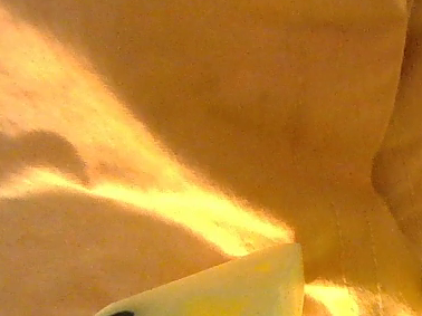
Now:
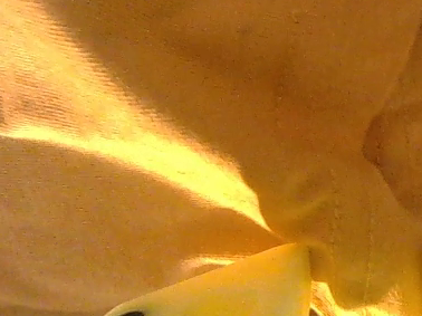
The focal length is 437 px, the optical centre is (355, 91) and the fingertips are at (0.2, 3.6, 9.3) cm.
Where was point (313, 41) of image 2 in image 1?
[317, 100]
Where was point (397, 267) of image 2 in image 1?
[404, 282]
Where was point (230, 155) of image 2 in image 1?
[261, 199]
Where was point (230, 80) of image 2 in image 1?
[255, 139]
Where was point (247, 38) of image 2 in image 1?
[266, 104]
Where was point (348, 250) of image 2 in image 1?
[358, 274]
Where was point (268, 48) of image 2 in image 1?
[283, 109]
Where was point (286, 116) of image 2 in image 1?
[302, 163]
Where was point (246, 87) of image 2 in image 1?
[268, 143]
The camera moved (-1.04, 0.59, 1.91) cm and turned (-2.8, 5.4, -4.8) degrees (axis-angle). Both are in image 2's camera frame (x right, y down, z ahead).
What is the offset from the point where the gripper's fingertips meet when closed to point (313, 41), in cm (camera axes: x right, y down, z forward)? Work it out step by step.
Same point in image 1: (317, 100)
Lens distortion: small
Corrected for the turn = (317, 100) rotated by (2.8, -5.4, 4.8) degrees = (275, 74)
Shift in x = 275 - 313 = -38 px
Pixels from centre = 275 - 355 = -80 px
Depth = (focal length · move right - pixels from centre · move ahead) / shift = (437 · (-1.04) - (-80) · 1.91) / (-38) = (-454.48 - (-152.8)) / (-38) = -301.68 / (-38) = 7.9 cm
Right of the camera = (x - centre x) · depth / focal length = (313 - 355) · 7.9 / 437 = -0.8 cm
Down from the camera = (y - centre y) · depth / focal length = (41 - 91) · 7.9 / 437 = -0.9 cm
Offset = (right, down, depth) - fingertips = (-0.8, -0.9, 7.9) - (0.2, 3.6, 9.3) = (-1.0, -4.5, -1.4) cm
Between the fingers? no
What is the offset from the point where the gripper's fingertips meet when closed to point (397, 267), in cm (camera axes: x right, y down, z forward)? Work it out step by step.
Same point in image 1: (404, 282)
Lens distortion: small
Corrected for the turn = (404, 282) rotated by (2.8, -5.4, 4.8) degrees = (347, 258)
Shift in x = 347 - 397 = -50 px
Pixels from centre = 347 - 355 = -8 px
Depth = (focal length · move right - pixels from centre · move ahead) / shift = (437 · (-1.04) - (-8) · 1.91) / (-50) = (-454.48 - (-15.28)) / (-50) = -439.2 / (-50) = 8.8 cm
Right of the camera = (x - centre x) · depth / focal length = (397 - 355) · 8.8 / 437 = 0.8 cm
Down from the camera = (y - centre y) · depth / focal length = (267 - 91) · 8.8 / 437 = 3.5 cm
Offset = (right, down, depth) - fingertips = (0.8, 3.5, 8.8) - (0.2, 3.6, 9.3) = (0.6, -0.1, -0.5) cm
Between the fingers? yes
